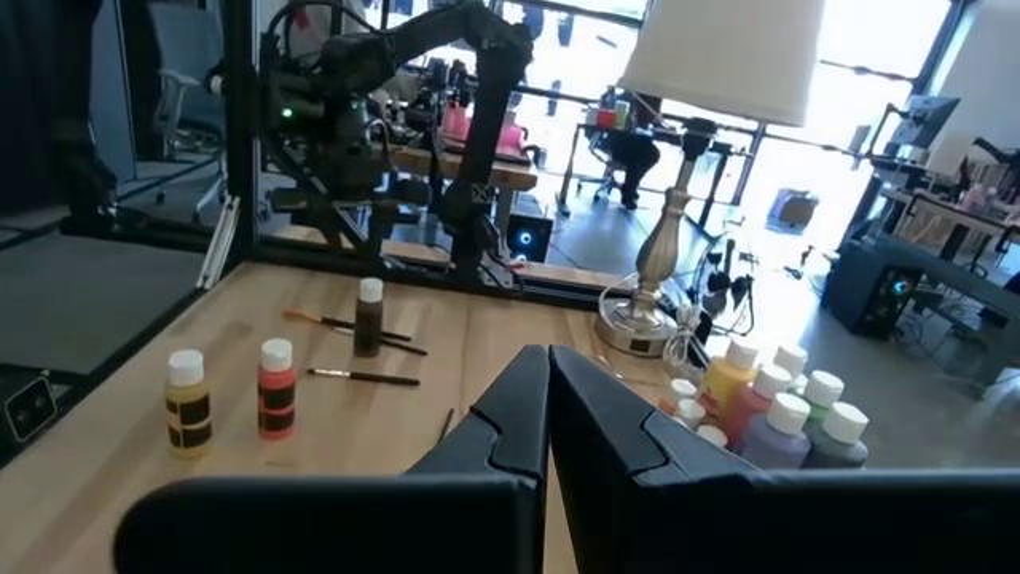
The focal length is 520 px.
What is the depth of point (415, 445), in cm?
53.0
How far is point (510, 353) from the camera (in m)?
0.727
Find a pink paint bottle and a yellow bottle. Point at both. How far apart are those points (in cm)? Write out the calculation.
Pink paint bottle: pixel (753, 401), depth ≈ 46.1 cm
Yellow bottle: pixel (730, 373), depth ≈ 49.9 cm
Gap across the image ≈ 1.8 cm
Depth gap = 49.9 - 46.1 = 3.8 cm
Total distance = sqrt(gap across the image^2 + depth gap^2) = sqrt(1.8^2 + 3.8^2) = 4.2 cm
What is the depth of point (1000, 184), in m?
3.030
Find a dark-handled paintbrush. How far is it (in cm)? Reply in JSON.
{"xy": [370, 377], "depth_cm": 61.7}
